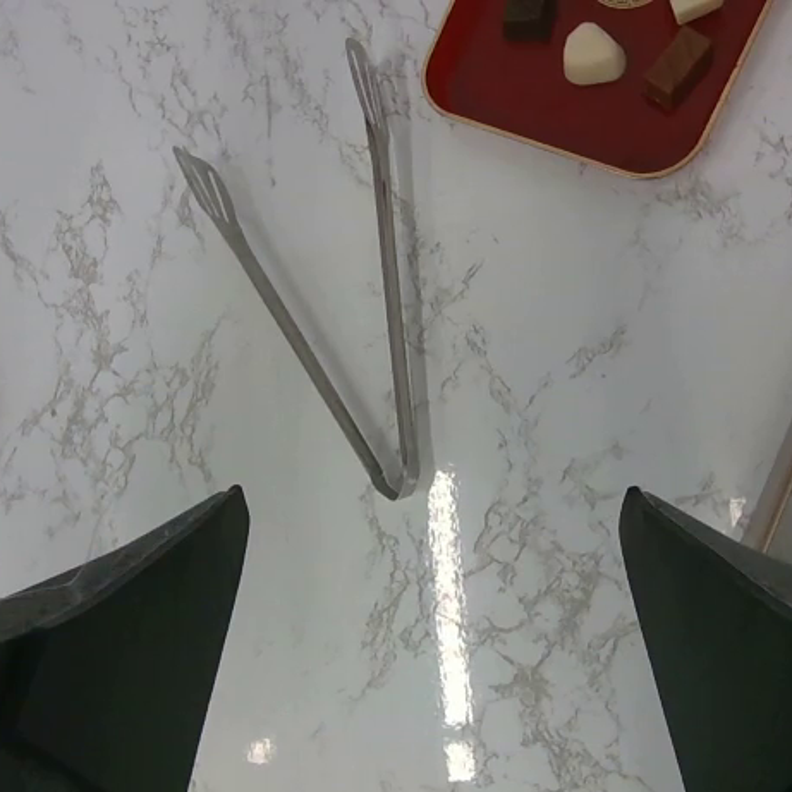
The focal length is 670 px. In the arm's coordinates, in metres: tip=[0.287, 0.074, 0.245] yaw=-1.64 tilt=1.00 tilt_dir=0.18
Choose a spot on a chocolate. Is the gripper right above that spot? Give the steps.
Chocolate: pixel (593, 55)
Going straight down, the gripper lands at: (585, 486)
Error right in the image ≈ 0.014 m
Error up in the image ≈ 0.233 m
Image right, in the arm's axes = (cos(yaw), sin(yaw)) = (cos(-1.64), sin(-1.64)) = (-0.069, -0.998)
Image up, in the arm's axes = (-sin(yaw), cos(yaw)) = (0.998, -0.069)
Move = error right × image right + error up × image up = 0.014 × (-0.069, -0.998) + 0.233 × (0.998, -0.069) = (0.232, -0.030) m
Goal = tip + move = (0.287, 0.074) + (0.232, -0.030) = (0.519, 0.044) m
Length of the move = √(0.232² + (-0.030)²) = 0.234 m
Lined up (within 0.02 m)? 0.234 ≥ 0.02, so no
